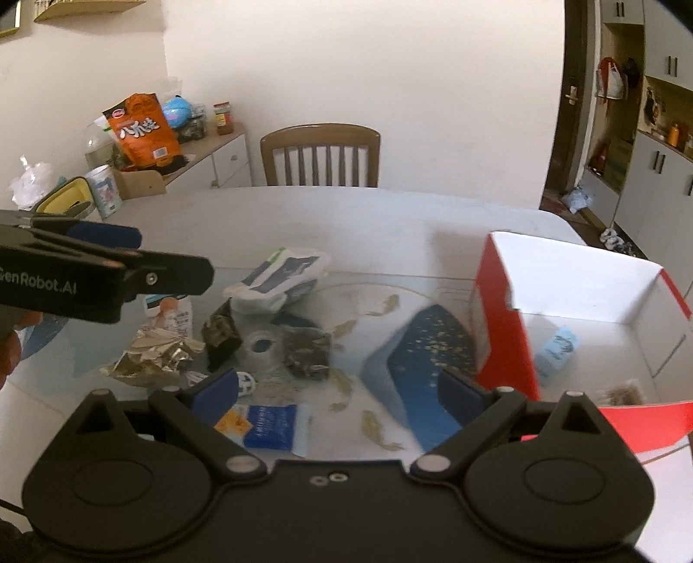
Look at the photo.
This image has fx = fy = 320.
The estimated depth of the blue sachet seen at (268, 426) from the camera is 24.8 centimeters.
Out of the wooden chair seen at (320, 135) and the crumpled foil wrapper seen at (151, 355), the one further from the camera is the wooden chair.
The wooden chair seen at (320, 135) and the orange bag seen at (144, 130) sit about 60.9 centimeters from each other.
A straight line from the crumpled foil wrapper seen at (151, 355) to the tape roll seen at (260, 347) would be 11.3 centimeters long.
The straight-line distance between pixel (139, 366) and the open red box seen at (503, 320) is 33.2 centimeters.
